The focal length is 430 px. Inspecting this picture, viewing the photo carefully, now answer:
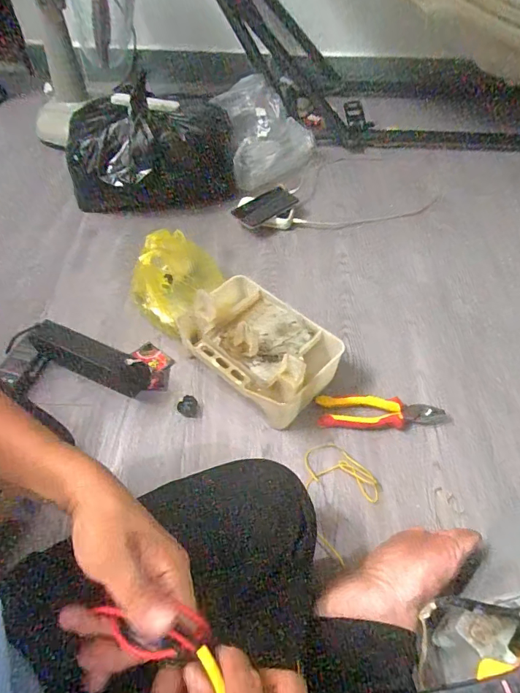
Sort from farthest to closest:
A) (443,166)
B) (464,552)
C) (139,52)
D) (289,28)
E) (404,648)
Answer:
(139,52) > (443,166) > (289,28) > (464,552) > (404,648)

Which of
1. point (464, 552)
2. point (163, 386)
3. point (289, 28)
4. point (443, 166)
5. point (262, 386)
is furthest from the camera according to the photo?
point (443, 166)

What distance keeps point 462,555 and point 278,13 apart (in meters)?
1.034

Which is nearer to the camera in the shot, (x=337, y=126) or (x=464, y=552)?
(x=464, y=552)

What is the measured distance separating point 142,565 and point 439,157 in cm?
121.1

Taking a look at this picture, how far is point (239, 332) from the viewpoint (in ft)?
2.286

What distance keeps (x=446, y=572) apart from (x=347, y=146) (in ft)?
3.539

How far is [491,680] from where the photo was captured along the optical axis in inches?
15.56

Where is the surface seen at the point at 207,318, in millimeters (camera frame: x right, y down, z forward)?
(-87, -47, 704)

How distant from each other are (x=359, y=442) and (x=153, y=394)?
0.345 metres

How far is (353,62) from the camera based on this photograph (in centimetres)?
132.6

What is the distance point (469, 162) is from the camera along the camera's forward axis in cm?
111.9

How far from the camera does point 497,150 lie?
3.696 ft

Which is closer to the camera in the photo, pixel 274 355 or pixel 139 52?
pixel 274 355

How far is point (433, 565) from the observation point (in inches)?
19.72

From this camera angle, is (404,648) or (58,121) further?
(58,121)

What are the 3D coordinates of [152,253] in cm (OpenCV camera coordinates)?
(-17.0, -14.7, 67.4)

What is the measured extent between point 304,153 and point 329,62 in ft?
1.252

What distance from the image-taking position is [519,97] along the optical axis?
1113 millimetres

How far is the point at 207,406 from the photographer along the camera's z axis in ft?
2.290

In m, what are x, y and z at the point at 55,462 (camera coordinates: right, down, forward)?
(-0.158, 0.090, 0.330)

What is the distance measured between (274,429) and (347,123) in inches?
37.67

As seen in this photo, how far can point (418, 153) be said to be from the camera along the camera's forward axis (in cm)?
117.0
